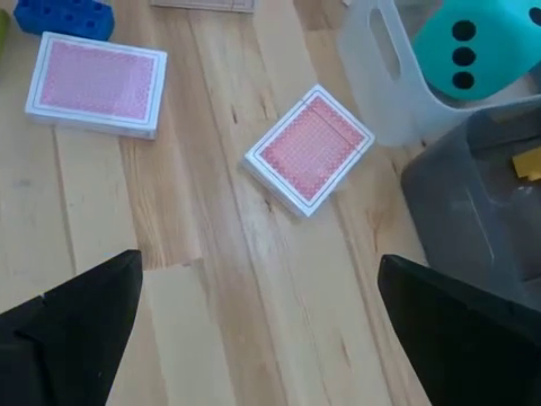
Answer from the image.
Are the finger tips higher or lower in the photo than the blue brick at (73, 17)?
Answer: Lower.
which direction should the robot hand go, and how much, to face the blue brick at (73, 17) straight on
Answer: Left 12.6 centimetres / up 9.1 centimetres.
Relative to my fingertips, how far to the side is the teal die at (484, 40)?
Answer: Right 18.2 centimetres.
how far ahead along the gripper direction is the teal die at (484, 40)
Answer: 20.2 centimetres.
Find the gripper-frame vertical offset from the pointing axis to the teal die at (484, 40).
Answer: Up 7.5 centimetres.
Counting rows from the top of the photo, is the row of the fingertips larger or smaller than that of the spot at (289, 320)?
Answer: Smaller.
